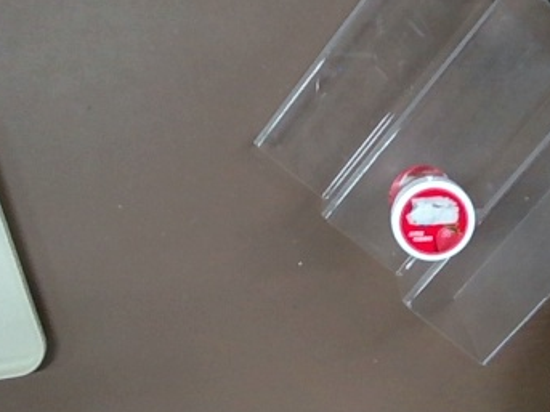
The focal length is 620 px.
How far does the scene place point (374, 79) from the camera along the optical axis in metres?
0.541

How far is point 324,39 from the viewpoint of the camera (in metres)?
0.541

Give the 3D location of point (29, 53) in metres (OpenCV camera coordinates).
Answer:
(-0.208, -0.130, 0.580)

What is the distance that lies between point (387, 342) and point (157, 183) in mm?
263

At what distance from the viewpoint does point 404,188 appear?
40.5cm

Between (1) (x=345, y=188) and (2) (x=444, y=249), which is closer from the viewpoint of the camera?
(2) (x=444, y=249)

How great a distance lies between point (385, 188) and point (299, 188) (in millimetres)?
80

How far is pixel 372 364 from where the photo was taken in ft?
1.959

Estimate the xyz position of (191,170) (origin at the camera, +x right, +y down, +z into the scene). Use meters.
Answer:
(-0.073, -0.031, 0.582)

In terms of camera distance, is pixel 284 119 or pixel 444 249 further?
pixel 284 119

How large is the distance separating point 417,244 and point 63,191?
354mm

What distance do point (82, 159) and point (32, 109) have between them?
0.059 m

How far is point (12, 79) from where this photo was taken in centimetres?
58.7

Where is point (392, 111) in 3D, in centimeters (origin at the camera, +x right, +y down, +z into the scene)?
(10.4, -8.3, 54.3)

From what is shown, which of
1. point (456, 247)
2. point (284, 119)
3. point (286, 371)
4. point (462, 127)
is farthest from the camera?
point (286, 371)

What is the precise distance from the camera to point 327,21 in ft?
1.765

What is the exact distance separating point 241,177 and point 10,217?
0.220 metres

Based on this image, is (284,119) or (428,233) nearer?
(428,233)

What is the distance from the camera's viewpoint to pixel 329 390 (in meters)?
0.609

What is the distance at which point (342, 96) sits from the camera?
21.59 inches

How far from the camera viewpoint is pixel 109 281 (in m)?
0.616

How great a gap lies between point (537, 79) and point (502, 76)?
3.0 cm

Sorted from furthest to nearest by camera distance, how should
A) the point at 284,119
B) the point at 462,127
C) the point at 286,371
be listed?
the point at 286,371 > the point at 284,119 > the point at 462,127
